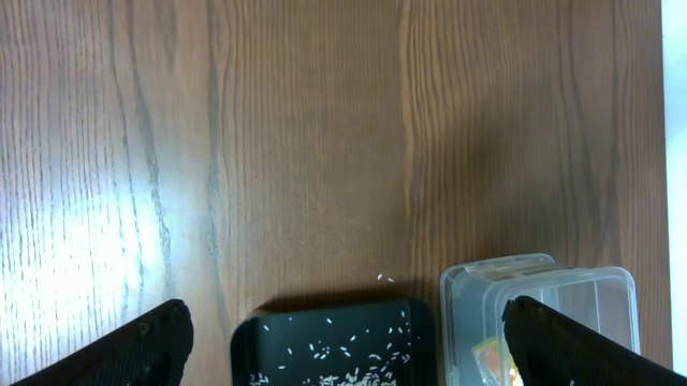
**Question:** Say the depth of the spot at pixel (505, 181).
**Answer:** 39.6 cm

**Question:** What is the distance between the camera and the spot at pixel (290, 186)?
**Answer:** 34.7 cm

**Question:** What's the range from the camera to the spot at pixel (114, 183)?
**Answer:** 31.4 cm

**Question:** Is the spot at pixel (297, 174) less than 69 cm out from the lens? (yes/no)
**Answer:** Yes

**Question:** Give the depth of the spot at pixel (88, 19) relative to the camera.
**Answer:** 31.0 cm

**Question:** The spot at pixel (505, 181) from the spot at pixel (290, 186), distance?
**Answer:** 24.2 cm

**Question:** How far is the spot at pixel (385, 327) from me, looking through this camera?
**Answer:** 36.2 cm

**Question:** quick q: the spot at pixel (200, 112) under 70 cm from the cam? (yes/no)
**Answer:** Yes

